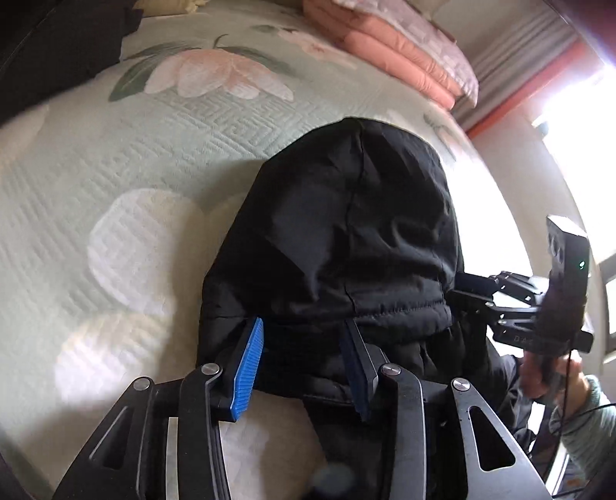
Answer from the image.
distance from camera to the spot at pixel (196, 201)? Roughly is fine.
Roughly 14cm.
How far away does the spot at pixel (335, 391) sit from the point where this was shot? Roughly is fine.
I'd estimate 11cm.
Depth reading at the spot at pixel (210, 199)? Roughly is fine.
I'd say 14cm.
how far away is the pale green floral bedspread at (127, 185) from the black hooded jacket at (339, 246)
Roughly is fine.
14cm
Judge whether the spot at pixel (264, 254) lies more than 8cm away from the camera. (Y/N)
Y
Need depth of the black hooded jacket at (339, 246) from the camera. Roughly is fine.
About 13cm from the camera.
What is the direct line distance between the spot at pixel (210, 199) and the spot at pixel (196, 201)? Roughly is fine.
It's about 1cm.
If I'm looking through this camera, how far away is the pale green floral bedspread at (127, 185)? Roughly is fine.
12cm, roughly.
